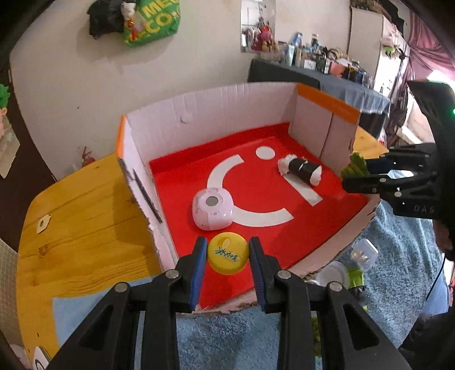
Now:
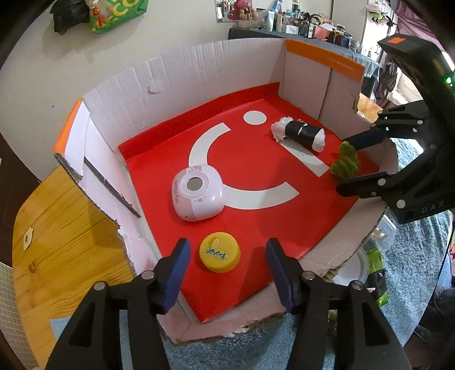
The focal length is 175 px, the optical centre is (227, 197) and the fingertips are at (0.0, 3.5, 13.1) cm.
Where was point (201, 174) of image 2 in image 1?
[217, 194]
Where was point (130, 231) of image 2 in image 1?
[156, 230]
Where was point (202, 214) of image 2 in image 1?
[215, 225]
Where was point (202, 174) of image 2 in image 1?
[218, 194]
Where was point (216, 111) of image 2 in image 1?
[234, 144]
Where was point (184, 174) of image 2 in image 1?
[204, 193]
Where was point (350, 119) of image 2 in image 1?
[346, 158]
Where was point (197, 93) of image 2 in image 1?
[219, 127]
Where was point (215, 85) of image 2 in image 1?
[235, 122]
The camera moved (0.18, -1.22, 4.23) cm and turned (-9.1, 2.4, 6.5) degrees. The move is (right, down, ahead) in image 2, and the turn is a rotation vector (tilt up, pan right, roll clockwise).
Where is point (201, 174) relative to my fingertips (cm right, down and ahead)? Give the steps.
In image 1: (217, 194)
Lens distortion: small
With the camera's turn undone = (217, 194) rotated by (9.1, -2.4, -6.5) degrees = (208, 167)
Shift in x = 208 - 201 = 7 px, too small to triangulate
Estimated depth ≈ 15.2 cm
Right of the camera = (x - centre x) · depth / focal length = (201 - 227) · 15.2 / 175 = -2.3 cm
Down from the camera = (y - centre y) · depth / focal length = (174 - 197) · 15.2 / 175 = -2.0 cm
Offset = (right, down, depth) - fingertips = (-2.3, -2.0, 15.2) - (0.0, 3.5, 13.1) = (-2.3, -5.5, 2.1) cm
Between the fingers? no
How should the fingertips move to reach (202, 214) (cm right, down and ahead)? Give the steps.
In image 1: (215, 225)
Lens distortion: small
With the camera's turn undone = (215, 225) rotated by (9.1, -2.4, -6.5) degrees = (209, 199)
Shift in y = 199 - 214 = -15 px
Pixels from centre = 199 - 197 = 2 px
Depth = (focal length · move down - pixels from centre · move ahead) / shift = (175 · (-1.22) - 2 · 4.23) / (-15) = (-213.5 - 8.46) / (-15) = -221.96 / (-15) = 14.8 cm
Right of the camera = (x - centre x) · depth / focal length = (202 - 227) · 14.8 / 175 = -2.1 cm
Down from the camera = (y - centre y) · depth / focal length = (214 - 197) · 14.8 / 175 = 1.4 cm
Offset = (right, down, depth) - fingertips = (-2.1, 1.4, 14.8) - (0.0, 3.5, 13.1) = (-2.1, -2.1, 1.7) cm
Between the fingers? no
